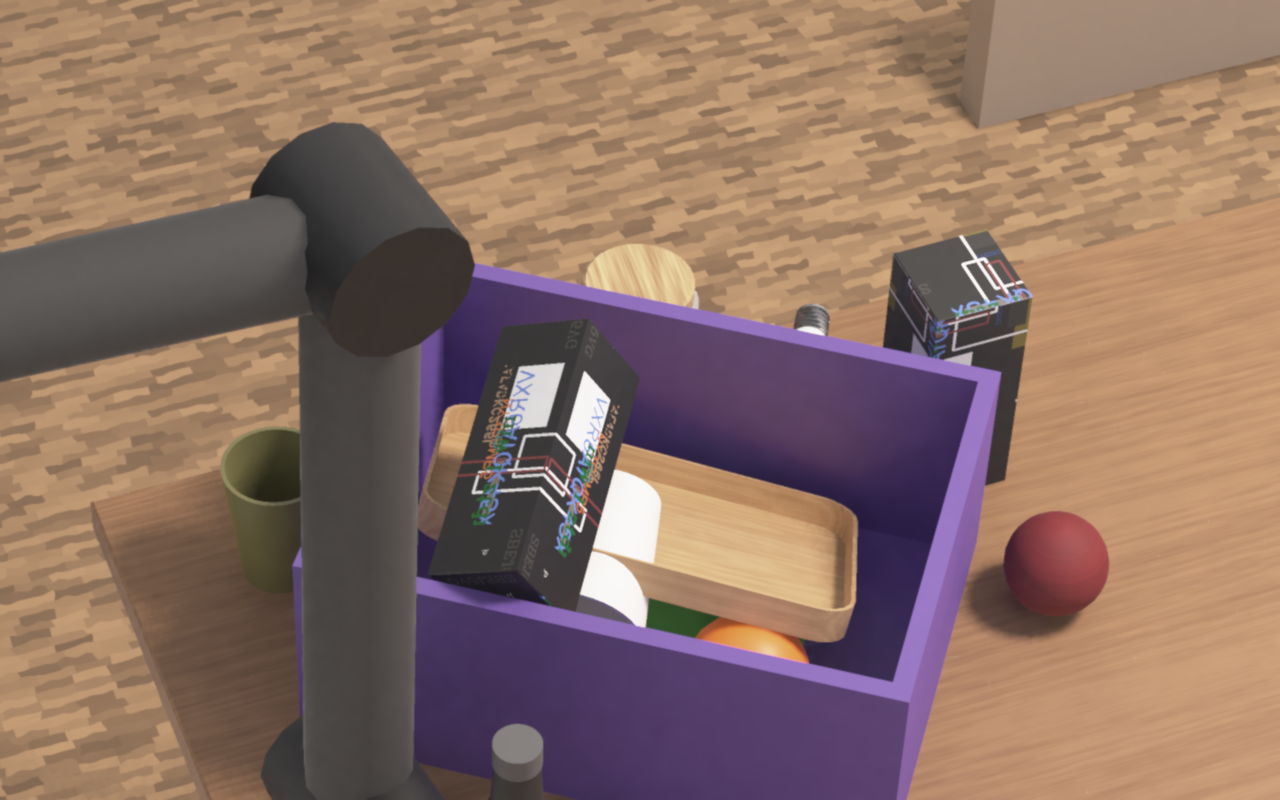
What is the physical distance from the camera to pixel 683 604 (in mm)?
2465

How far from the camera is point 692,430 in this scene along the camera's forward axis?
8.661 feet

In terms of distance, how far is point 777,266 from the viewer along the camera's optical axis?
3.776 m

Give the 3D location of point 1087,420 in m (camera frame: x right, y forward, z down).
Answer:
(0.325, 2.751, 0.015)

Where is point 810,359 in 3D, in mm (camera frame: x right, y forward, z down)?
(115, 2562, -27)

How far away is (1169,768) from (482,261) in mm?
1395

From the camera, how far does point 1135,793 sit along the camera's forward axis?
98.85 inches

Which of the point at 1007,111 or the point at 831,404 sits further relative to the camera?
the point at 1007,111

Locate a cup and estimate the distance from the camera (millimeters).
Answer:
(265, 504), 2529 millimeters

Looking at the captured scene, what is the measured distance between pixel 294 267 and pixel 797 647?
2.013 feet

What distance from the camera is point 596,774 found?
8.096 ft

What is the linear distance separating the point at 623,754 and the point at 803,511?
268 mm

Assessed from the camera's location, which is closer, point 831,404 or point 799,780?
point 799,780

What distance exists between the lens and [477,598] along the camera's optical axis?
238.5 cm

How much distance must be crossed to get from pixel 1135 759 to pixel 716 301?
4.196ft

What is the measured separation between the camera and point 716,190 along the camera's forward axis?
385.1 cm

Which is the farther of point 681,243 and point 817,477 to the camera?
point 681,243

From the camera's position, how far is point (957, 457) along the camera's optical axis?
2.485 meters
